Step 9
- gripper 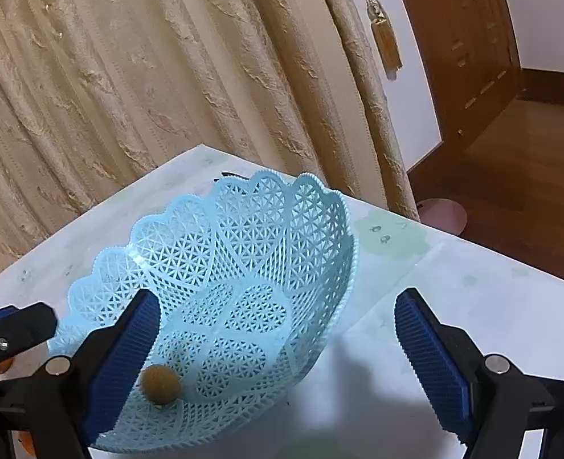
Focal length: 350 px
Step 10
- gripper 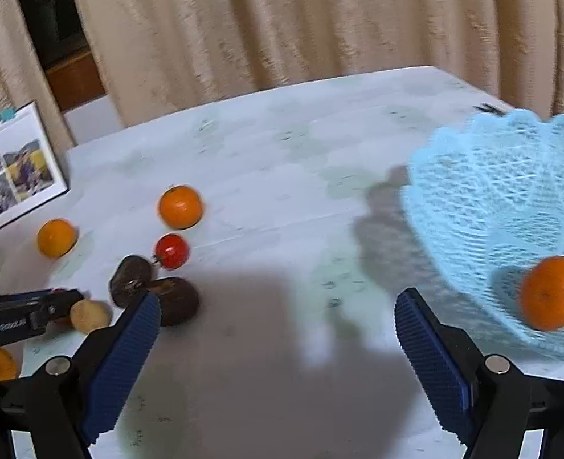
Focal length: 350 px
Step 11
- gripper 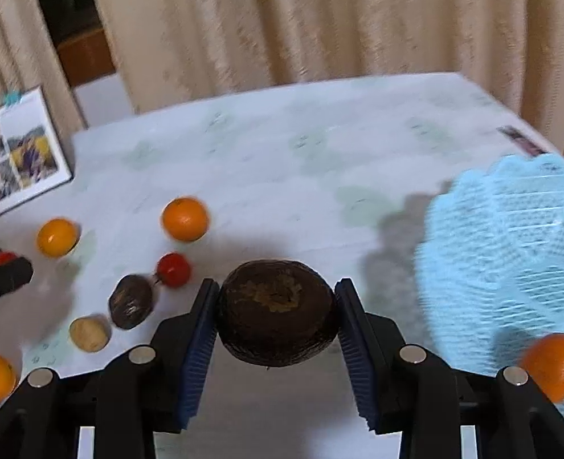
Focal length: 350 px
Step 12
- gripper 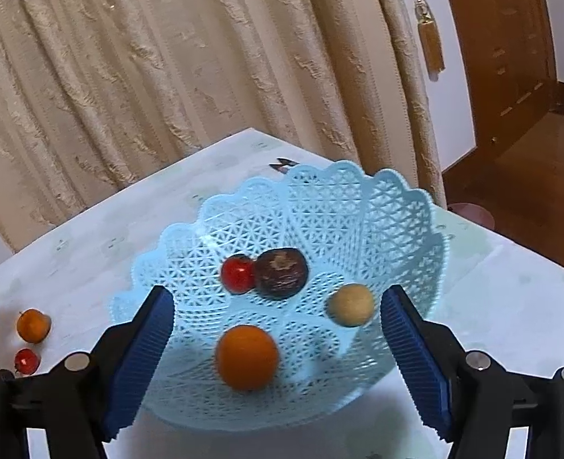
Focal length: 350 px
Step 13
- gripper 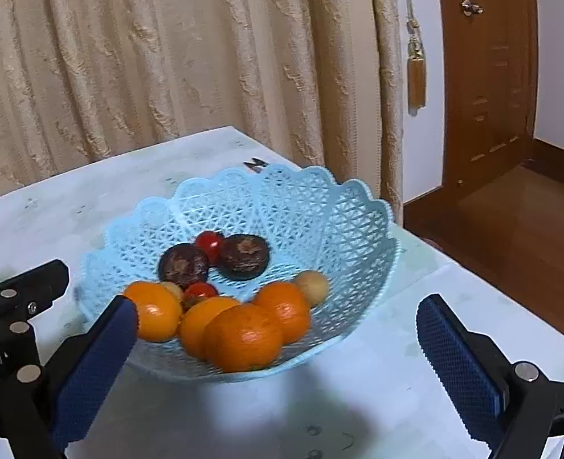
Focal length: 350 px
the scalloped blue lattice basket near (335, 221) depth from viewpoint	0.27 m
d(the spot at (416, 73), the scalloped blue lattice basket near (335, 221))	1.08 m
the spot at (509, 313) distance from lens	0.20 m
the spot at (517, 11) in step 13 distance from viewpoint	1.29 m
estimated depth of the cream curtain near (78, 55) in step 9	0.55 m
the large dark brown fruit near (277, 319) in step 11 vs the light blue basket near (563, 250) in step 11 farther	the light blue basket
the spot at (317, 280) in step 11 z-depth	0.12 m
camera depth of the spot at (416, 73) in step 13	1.09 m
